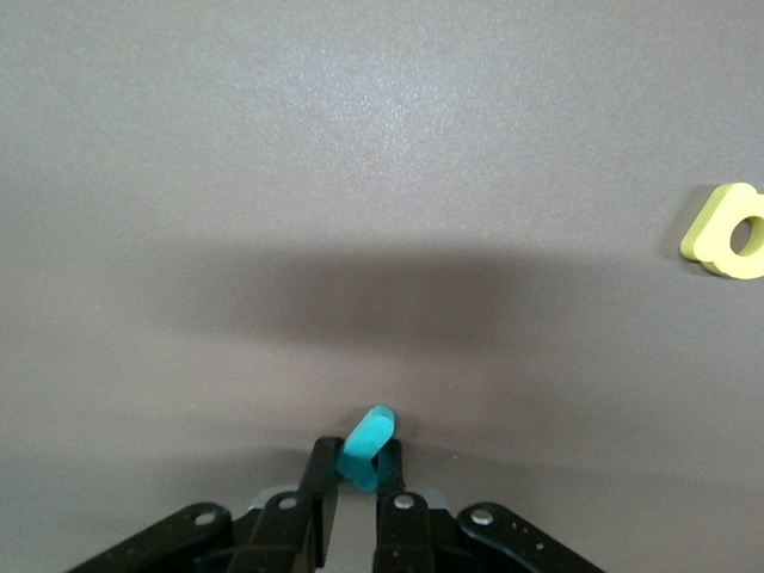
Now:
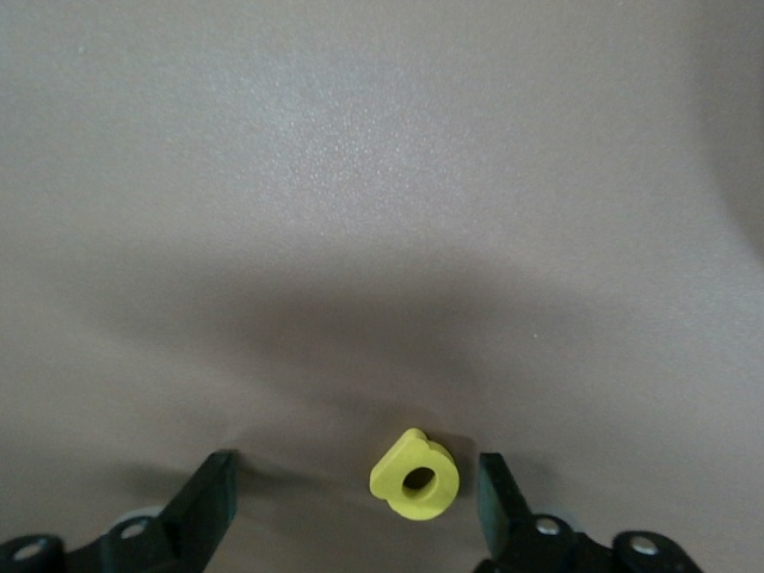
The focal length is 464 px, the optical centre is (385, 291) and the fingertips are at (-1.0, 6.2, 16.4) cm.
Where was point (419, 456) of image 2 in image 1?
[746, 202]
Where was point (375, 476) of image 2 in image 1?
[696, 239]
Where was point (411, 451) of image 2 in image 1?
[736, 199]
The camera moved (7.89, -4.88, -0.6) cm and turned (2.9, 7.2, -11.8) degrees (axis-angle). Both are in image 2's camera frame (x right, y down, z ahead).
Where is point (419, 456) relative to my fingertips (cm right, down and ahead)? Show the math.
Same point in image 1: (746, 202)
Lens distortion: small
With the camera's turn undone = (746, 202) rotated by (-2.9, -7.2, 11.8) degrees = (666, 296)
Parallax in x = 666 - 419 = 247 px
Pixels from centre = 666 - 385 = 281 px
Depth = (focal length * move right - pixels from centre * move ahead) / parallax = (464 * 7.89 - 281 * (-0.6)) / 247 = (3660.96 - (-168.6)) / 247 = 3829.56 / 247 = 15.5 cm
Right of the camera = (x - centre x) * depth / focal length = (419 - 385) * 15.5 / 464 = 1.1 cm
Down from the camera = (y - centre y) * depth / focal length = (456 - 291) * 15.5 / 464 = 5.5 cm
Offset = (right, down, depth) - fingertips = (1.1, 5.5, 15.5) - (-1.0, 6.2, 16.4) = (2.1, -0.7, -0.9) cm
Between the fingers? maybe
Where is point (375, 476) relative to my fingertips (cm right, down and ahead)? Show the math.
Same point in image 1: (696, 239)
Lens distortion: small
With the camera's turn undone = (696, 239) rotated by (-2.9, -7.2, 11.8) degrees = (619, 320)
Parallax in x = 619 - 375 = 244 px
Pixels from centre = 619 - 385 = 234 px
Depth = (focal length * move right - pixels from centre * move ahead) / parallax = (464 * 7.89 - 234 * (-0.6)) / 244 = (3660.96 - (-140.4)) / 244 = 3801.36 / 244 = 15.6 cm
Right of the camera = (x - centre x) * depth / focal length = (375 - 385) * 15.6 / 464 = -0.3 cm
Down from the camera = (y - centre y) * depth / focal length = (476 - 291) * 15.6 / 464 = 6.2 cm
Offset = (right, down, depth) - fingertips = (-0.3, 6.2, 15.6) - (-1.0, 6.2, 16.4) = (0.7, 0.0, -0.8) cm
Between the fingers? yes
